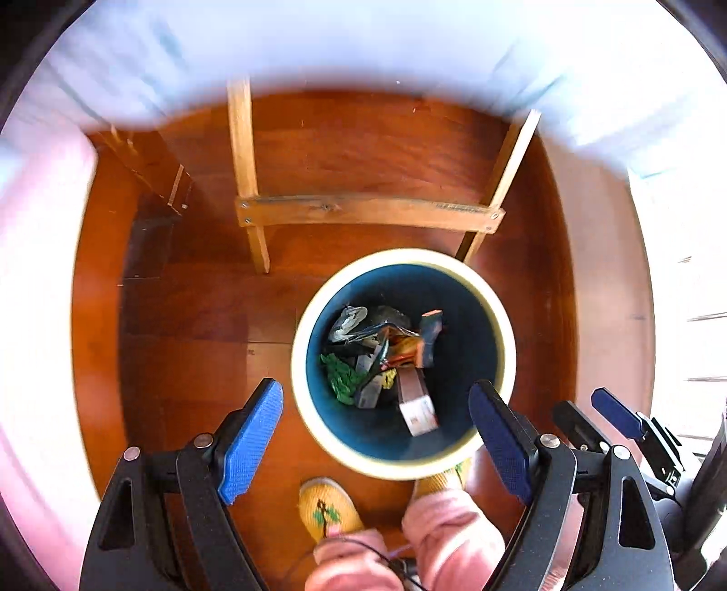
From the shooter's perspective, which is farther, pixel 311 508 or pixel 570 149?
pixel 570 149

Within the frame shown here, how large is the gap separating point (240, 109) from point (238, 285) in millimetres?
338

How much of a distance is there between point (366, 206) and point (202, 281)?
1.182 feet

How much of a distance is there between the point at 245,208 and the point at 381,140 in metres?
0.41

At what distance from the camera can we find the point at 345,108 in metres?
0.59

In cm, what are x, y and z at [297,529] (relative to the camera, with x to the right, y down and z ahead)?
(-17.4, 49.6, 47.1)

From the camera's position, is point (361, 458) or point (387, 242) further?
point (387, 242)

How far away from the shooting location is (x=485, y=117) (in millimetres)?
684

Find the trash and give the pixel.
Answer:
[382, 359]

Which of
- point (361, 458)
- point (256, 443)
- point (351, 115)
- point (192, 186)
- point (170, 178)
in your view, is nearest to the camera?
point (256, 443)

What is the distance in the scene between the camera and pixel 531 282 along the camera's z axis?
64.4 cm

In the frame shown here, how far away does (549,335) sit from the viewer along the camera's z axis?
641 mm

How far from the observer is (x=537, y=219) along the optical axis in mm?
672

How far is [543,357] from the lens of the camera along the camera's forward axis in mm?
632

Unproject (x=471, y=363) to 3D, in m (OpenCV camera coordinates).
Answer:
(0.133, 0.073, 0.366)

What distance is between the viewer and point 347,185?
0.56 m

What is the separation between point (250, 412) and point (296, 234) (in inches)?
19.74

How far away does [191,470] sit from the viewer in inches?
2.25
